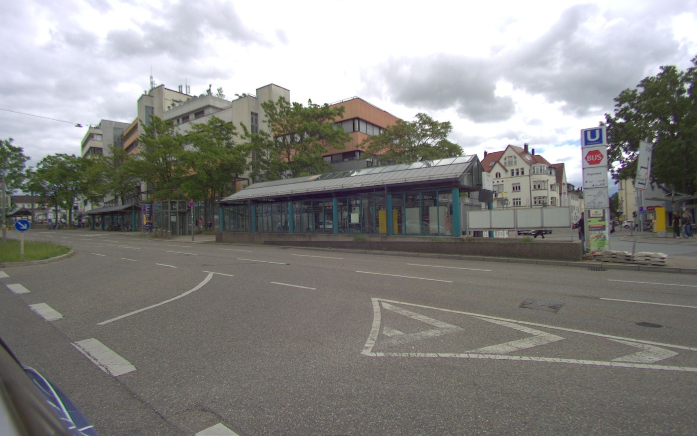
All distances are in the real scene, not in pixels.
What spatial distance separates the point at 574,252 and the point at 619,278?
140 inches

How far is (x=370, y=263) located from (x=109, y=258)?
9050 mm

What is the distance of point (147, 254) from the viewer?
14628 mm

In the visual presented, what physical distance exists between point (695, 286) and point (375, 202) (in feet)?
43.6

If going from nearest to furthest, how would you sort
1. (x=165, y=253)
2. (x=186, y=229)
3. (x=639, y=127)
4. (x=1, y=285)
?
(x=1, y=285) → (x=165, y=253) → (x=186, y=229) → (x=639, y=127)

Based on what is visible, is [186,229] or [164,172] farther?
[164,172]

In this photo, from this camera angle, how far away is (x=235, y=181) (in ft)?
158

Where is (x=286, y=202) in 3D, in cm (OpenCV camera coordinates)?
(-437, -104, 2808)

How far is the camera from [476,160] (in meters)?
19.6

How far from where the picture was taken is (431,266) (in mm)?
11704

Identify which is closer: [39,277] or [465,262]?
[39,277]

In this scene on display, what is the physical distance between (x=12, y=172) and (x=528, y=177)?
258ft

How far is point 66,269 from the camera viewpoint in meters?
9.69

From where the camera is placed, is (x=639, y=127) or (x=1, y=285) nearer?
(x=1, y=285)

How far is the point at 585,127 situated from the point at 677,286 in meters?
7.56

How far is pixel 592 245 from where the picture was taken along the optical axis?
533 inches

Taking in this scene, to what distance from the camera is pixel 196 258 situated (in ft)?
42.1

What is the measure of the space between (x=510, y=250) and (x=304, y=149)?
2835 centimetres

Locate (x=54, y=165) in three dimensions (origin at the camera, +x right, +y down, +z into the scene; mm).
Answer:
(-48556, -8363, 60961)

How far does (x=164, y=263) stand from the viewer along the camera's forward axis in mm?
11321

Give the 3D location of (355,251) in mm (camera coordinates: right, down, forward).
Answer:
(628, 1692, 18202)

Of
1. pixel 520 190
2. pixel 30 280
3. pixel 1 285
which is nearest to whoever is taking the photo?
pixel 1 285

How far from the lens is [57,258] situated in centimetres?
1229
